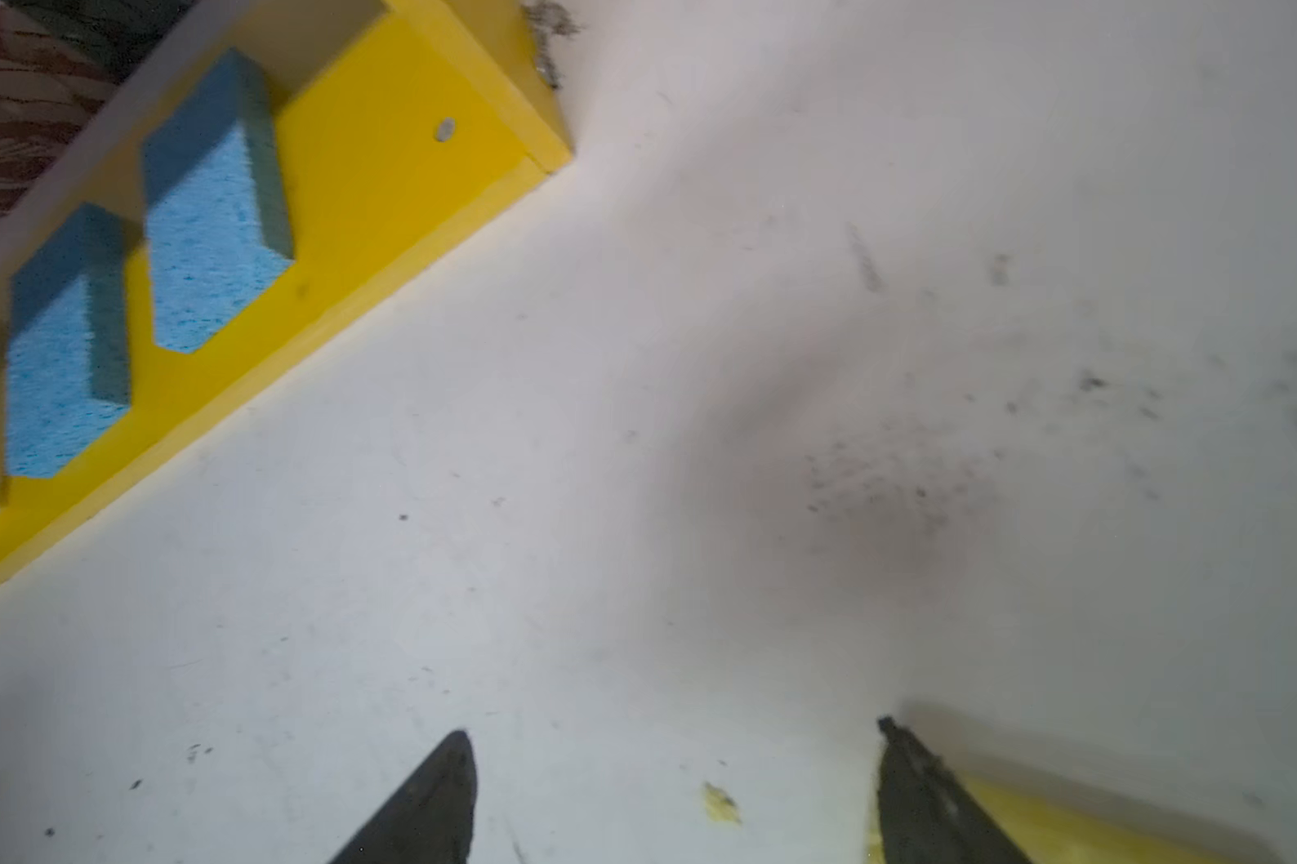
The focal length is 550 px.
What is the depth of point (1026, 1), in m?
0.149
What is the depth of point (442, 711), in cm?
18.5
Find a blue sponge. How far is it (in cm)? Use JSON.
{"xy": [220, 237], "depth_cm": 23.9}
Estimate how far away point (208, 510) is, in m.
0.254
